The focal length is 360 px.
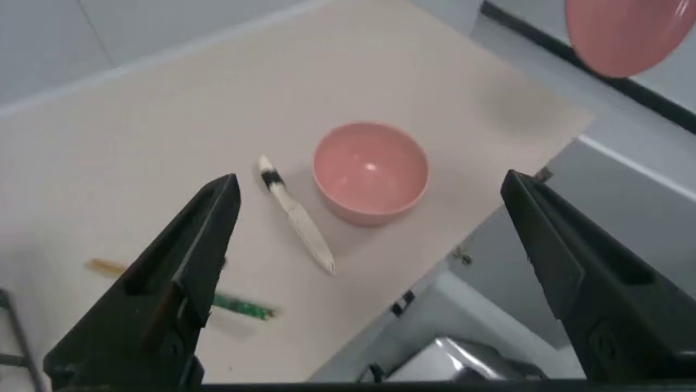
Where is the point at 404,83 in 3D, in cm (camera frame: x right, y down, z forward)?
(11.0, -22.8, 69.0)

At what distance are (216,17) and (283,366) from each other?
634mm

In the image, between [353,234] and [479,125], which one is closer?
[353,234]

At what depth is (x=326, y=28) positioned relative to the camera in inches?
30.80

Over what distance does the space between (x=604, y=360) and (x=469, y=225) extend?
434 millimetres

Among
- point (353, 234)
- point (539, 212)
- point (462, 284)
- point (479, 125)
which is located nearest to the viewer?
point (539, 212)

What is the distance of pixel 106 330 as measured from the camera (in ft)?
0.225

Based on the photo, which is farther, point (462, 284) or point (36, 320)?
point (462, 284)

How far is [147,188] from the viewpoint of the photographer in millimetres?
489

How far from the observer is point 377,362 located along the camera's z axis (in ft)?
3.669

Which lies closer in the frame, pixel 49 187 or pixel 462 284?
pixel 49 187

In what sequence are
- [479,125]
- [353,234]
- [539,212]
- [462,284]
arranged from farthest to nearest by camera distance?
[462,284] → [479,125] → [353,234] → [539,212]

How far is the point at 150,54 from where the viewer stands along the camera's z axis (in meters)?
0.638

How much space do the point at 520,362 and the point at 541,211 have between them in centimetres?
128.2

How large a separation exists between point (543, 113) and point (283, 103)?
48.3 centimetres

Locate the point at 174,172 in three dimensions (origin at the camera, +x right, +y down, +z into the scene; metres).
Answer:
(-0.249, -0.040, 0.509)

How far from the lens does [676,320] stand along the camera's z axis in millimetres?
67

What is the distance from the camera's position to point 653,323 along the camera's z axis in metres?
0.067

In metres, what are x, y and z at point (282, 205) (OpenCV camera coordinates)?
(-0.087, 0.006, 0.478)

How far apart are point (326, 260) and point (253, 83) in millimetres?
382

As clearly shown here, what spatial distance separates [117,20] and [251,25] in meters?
0.254

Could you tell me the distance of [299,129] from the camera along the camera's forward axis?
0.582 meters

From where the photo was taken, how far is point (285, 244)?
1.490 feet
